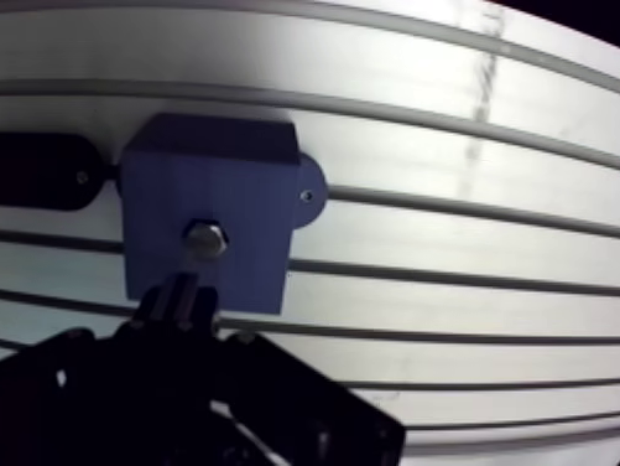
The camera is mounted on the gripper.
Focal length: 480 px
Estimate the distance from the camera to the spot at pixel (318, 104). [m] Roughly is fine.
0.25 metres

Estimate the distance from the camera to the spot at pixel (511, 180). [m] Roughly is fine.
0.27 metres

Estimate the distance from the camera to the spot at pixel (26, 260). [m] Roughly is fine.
0.28 metres

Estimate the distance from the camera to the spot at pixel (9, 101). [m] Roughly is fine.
0.23 metres

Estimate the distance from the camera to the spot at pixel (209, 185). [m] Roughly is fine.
0.19 metres

